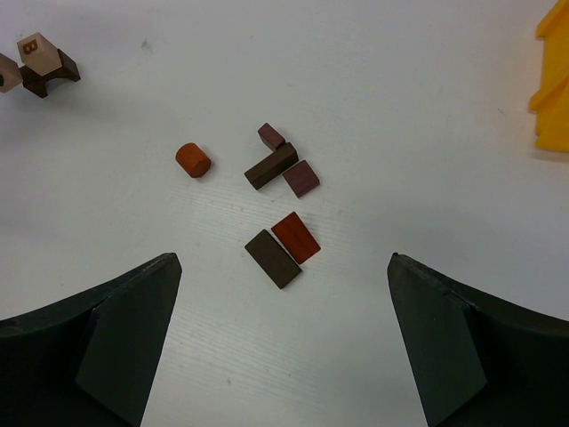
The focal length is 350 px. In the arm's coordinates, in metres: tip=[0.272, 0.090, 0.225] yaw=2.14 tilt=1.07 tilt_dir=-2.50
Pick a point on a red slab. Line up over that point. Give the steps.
Red slab: pixel (295, 237)
Going straight down, the gripper lands at: (311, 276)
Gap right in the image ≈ -0.014 m
Gap up in the image ≈ 0.037 m
Image right, in the arm's axes = (cos(yaw), sin(yaw)) = (cos(2.14), sin(2.14)) = (-0.539, 0.842)
Image up, in the arm's axes = (-sin(yaw), cos(yaw)) = (-0.842, -0.539)
Move = gap right * image right + gap up * image up = -0.014 * (-0.539, 0.842) + 0.037 * (-0.842, -0.539) = (-0.024, -0.032) m
New position = tip + move = (0.272, 0.090) + (-0.024, -0.032) = (0.248, 0.058) m
Distance to move = sqrt((-0.024)^2 + (-0.032)^2) = 0.040 m
Already lined up (within 0.02 m)? 0.040 >= 0.02, so no
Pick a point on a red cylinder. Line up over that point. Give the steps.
Red cylinder: pixel (193, 160)
Going straight down, the gripper lands at: (311, 276)
Gap right in the image ≈ -0.124 m
Gap up in the image ≈ 0.123 m
Image right, in the arm's axes = (cos(yaw), sin(yaw)) = (cos(2.14), sin(2.14)) = (-0.539, 0.842)
Image up, in the arm's axes = (-sin(yaw), cos(yaw)) = (-0.842, -0.539)
Move = gap right * image right + gap up * image up = -0.124 * (-0.539, 0.842) + 0.123 * (-0.842, -0.539) = (-0.037, -0.171) m
New position = tip + move = (0.272, 0.090) + (-0.037, -0.171) = (0.235, -0.081) m
Distance to move = sqrt((-0.037)^2 + (-0.171)^2) = 0.175 m
Already lined up (within 0.02 m)? 0.175 >= 0.02, so no
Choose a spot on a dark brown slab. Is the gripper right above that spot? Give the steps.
Dark brown slab: pixel (272, 259)
Going straight down, the gripper lands at: (311, 276)
Gap right in the image ≈ -0.039 m
Gap up in the image ≈ 0.017 m
Image right, in the arm's axes = (cos(yaw), sin(yaw)) = (cos(2.14), sin(2.14)) = (-0.539, 0.842)
Image up, in the arm's axes = (-sin(yaw), cos(yaw)) = (-0.842, -0.539)
Move = gap right * image right + gap up * image up = -0.039 * (-0.539, 0.842) + 0.017 * (-0.842, -0.539) = (0.007, -0.042) m
New position = tip + move = (0.272, 0.090) + (0.007, -0.042) = (0.279, 0.048) m
Distance to move = sqrt(0.007^2 + (-0.042)^2) = 0.043 m
Lined up (within 0.02 m)? 0.043 >= 0.02, so no
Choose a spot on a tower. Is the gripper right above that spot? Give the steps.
Tower: pixel (41, 60)
Going straight down, the gripper lands at: (311, 276)
Gap right in the image ≈ -0.309 m
Gap up in the image ≈ 0.248 m
Image right, in the arm's axes = (cos(yaw), sin(yaw)) = (cos(2.14), sin(2.14)) = (-0.539, 0.842)
Image up, in the arm's axes = (-sin(yaw), cos(yaw)) = (-0.842, -0.539)
Move = gap right * image right + gap up * image up = -0.309 * (-0.539, 0.842) + 0.248 * (-0.842, -0.539) = (-0.042, -0.394) m
New position = tip + move = (0.272, 0.090) + (-0.042, -0.394) = (0.230, -0.304) m
Distance to move = sqrt((-0.042)^2 + (-0.394)^2) = 0.396 m
Lined up (within 0.02 m)? 0.396 >= 0.02, so no
